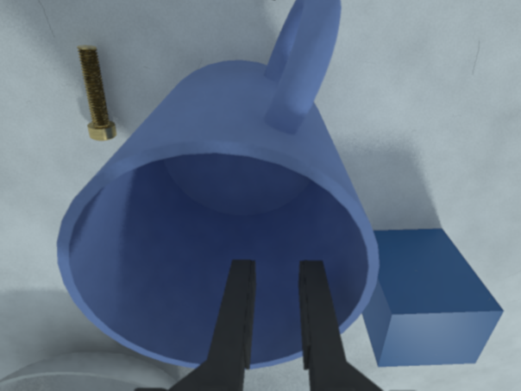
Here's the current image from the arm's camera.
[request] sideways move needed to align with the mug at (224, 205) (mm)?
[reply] left by 31 millimetres
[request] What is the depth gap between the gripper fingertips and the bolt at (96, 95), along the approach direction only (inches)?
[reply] about 2.6 inches
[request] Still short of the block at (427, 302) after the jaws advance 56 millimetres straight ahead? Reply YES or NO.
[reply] NO
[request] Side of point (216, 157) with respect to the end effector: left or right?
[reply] left
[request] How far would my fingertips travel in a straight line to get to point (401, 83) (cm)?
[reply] about 11.1 centimetres
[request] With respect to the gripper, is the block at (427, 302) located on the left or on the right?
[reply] right
